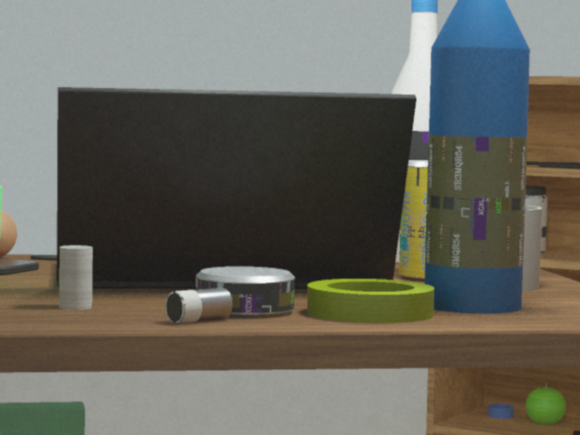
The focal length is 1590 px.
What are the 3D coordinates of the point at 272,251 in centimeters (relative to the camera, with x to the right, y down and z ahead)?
(-1.7, 3.2, 151.9)

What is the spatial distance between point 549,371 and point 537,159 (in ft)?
1.36

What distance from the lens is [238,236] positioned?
1506 mm

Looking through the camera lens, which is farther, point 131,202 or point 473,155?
point 131,202

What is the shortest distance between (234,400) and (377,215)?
267.8 cm

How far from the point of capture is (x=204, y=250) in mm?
1510

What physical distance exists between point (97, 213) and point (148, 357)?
26.7 cm

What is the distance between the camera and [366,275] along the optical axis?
1.54 metres

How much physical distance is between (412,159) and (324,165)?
336mm

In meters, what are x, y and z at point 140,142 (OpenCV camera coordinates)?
(-0.135, -0.068, 1.444)

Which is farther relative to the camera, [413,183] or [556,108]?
[556,108]

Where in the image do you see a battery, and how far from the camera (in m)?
(198, 305), 1.298 m

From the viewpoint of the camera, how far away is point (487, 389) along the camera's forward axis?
319.6 centimetres

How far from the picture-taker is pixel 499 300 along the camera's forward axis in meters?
1.40

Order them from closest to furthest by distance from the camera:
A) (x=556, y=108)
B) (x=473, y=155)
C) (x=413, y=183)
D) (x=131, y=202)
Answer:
1. (x=473, y=155)
2. (x=131, y=202)
3. (x=413, y=183)
4. (x=556, y=108)

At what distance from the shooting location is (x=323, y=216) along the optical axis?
4.941ft

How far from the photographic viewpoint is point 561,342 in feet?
4.27

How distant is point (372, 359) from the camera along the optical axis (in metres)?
1.28
